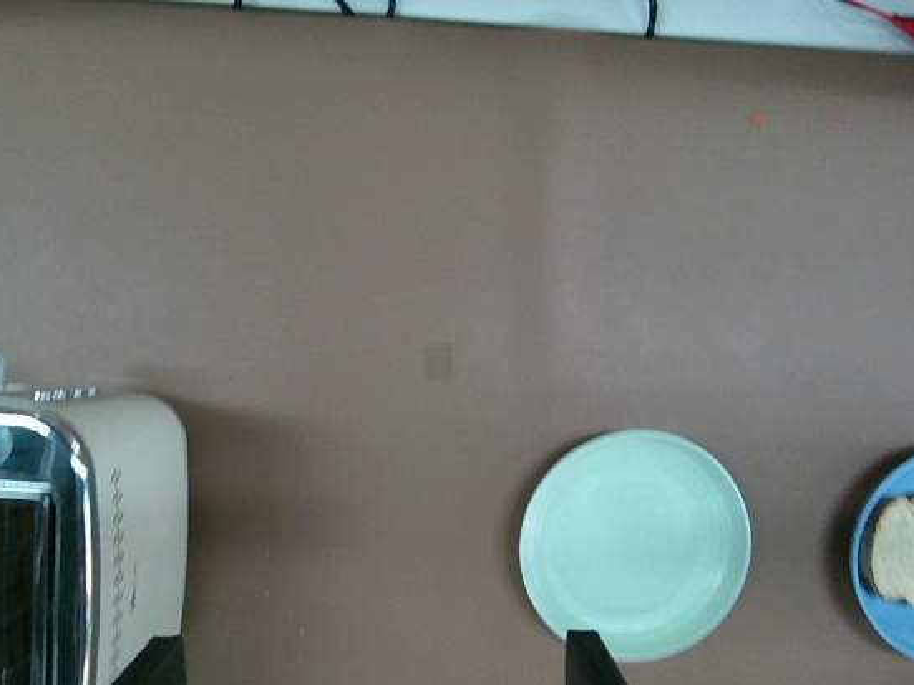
Which gripper side, left or right, should face the toaster for a sideways push, as the camera sees it? left
Which half of the photo, right or left, would you crop off to keep the pale mint-green plate located at (634, 548)? left
